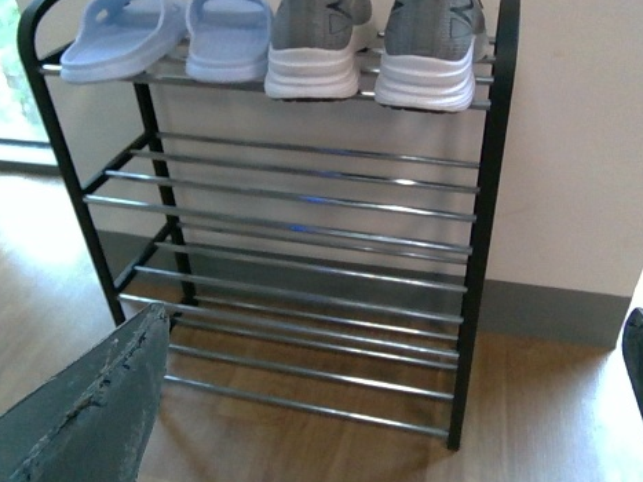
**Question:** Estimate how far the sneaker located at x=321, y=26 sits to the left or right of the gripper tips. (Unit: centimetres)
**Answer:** 3.6 centimetres to the left.

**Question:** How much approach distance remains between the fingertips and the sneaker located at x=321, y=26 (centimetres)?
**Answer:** 42.0 centimetres.

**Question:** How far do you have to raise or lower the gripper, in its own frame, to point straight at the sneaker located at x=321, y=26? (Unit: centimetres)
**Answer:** 4.1 centimetres down.

